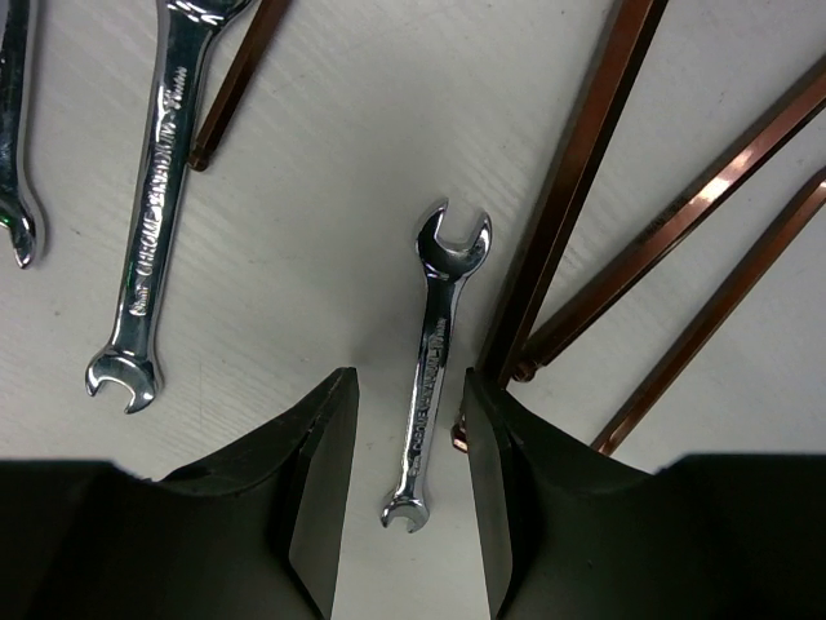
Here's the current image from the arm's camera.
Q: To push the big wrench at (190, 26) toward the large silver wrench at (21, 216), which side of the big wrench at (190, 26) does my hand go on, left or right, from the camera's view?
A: right
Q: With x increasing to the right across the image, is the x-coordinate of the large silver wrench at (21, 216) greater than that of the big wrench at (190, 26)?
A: no
